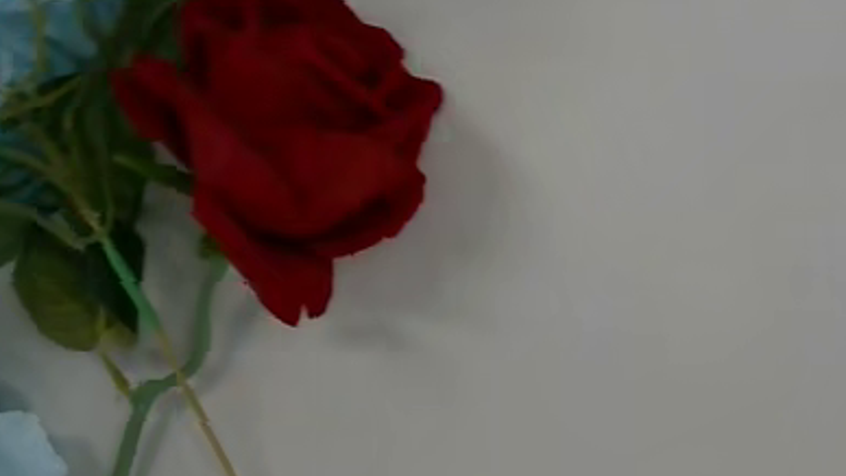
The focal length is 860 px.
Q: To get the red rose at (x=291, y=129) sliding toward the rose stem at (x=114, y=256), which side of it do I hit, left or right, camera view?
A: right
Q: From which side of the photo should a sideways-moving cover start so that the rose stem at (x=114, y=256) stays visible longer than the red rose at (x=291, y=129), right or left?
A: right
